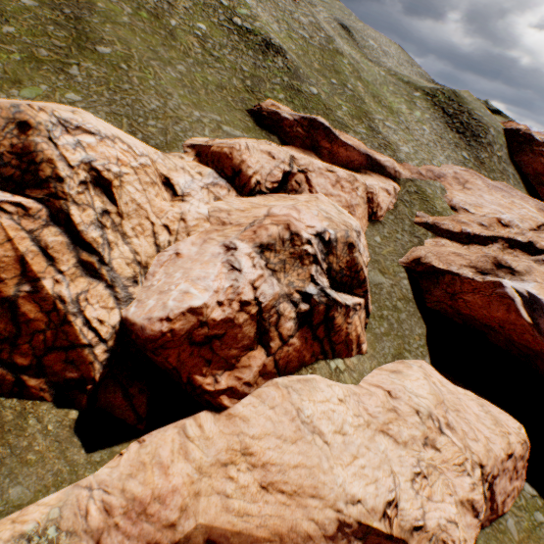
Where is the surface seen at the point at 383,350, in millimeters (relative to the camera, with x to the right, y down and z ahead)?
(8099, 5664, 22182)

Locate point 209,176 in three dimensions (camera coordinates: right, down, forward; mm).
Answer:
(-4543, -6958, 23345)

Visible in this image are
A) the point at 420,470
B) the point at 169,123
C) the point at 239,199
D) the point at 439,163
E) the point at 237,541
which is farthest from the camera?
the point at 439,163

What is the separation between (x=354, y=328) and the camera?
19694mm

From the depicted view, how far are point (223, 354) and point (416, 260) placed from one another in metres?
20.5

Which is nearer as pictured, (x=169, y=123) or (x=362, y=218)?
(x=169, y=123)

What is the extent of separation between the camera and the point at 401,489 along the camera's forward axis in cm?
1377

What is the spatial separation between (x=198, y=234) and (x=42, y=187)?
308 inches

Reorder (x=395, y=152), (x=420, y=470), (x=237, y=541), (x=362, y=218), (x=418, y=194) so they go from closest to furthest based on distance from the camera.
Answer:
(x=237, y=541)
(x=420, y=470)
(x=362, y=218)
(x=418, y=194)
(x=395, y=152)

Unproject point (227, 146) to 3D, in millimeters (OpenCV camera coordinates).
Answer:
(-3280, -9478, 24053)

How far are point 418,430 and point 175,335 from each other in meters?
13.4

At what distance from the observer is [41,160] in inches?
547

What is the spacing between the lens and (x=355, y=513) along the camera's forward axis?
13.0 metres

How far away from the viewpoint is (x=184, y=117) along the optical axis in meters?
27.5

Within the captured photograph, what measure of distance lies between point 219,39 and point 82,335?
37837 millimetres

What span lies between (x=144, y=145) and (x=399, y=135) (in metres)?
35.6

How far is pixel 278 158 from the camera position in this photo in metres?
25.7

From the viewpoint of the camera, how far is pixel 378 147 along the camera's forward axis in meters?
38.4

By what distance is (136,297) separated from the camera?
16182 mm

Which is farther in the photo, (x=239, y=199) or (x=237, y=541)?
(x=239, y=199)

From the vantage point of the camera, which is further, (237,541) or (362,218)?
(362,218)

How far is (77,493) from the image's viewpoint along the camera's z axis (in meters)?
12.1

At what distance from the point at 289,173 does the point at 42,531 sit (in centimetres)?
2482
